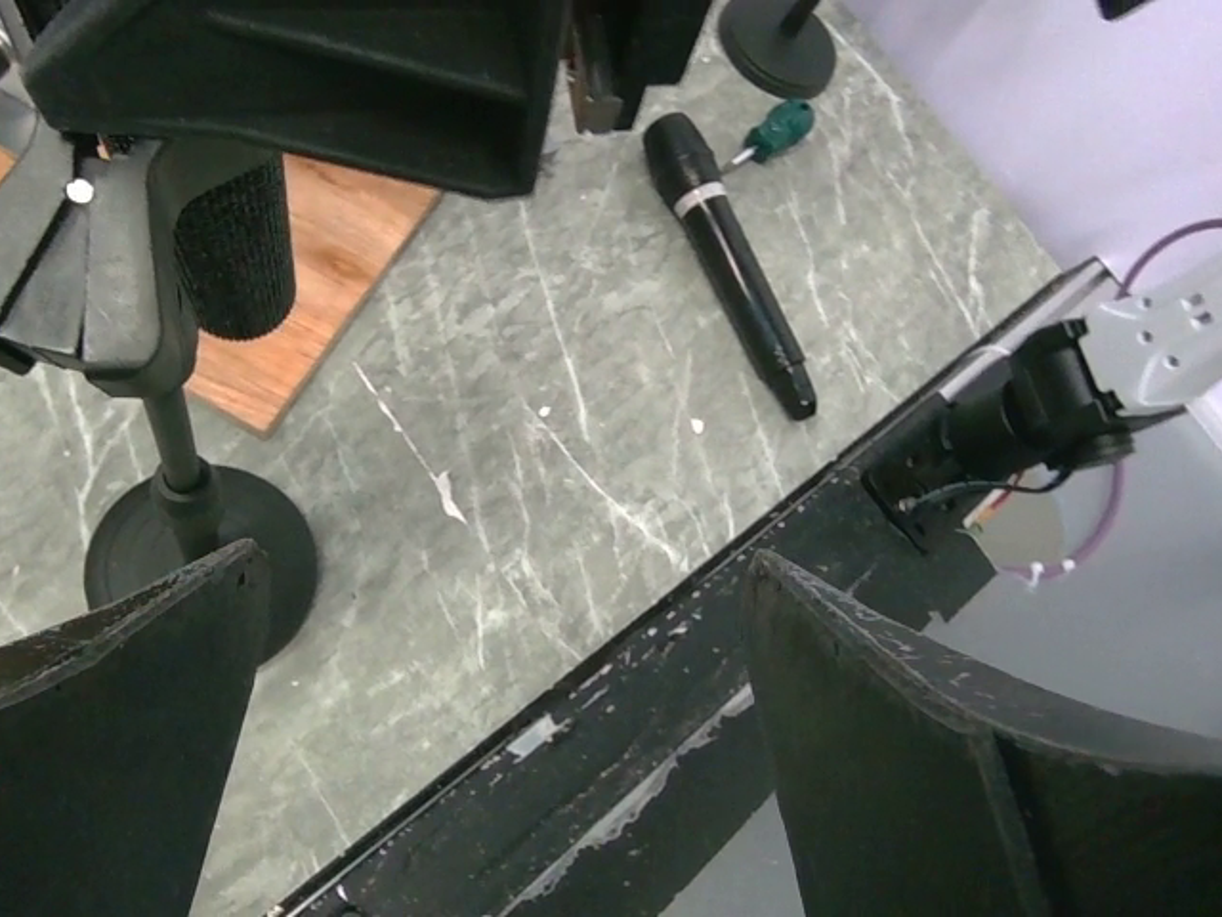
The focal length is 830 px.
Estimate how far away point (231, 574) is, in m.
0.130
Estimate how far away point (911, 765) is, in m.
0.081
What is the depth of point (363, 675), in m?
0.428
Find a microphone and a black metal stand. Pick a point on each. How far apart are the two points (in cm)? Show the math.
Microphone: pixel (684, 167), depth ~ 57.3 cm
Black metal stand: pixel (774, 37), depth ~ 68.8 cm
Difference in the image plane ~ 18.0 cm
Depth difference = 68.8 - 57.3 = 11.5 cm
Straight-line distance = sqrt(difference in the image plane**2 + depth difference**2) = sqrt(18.0**2 + 11.5**2) = 21.4 cm
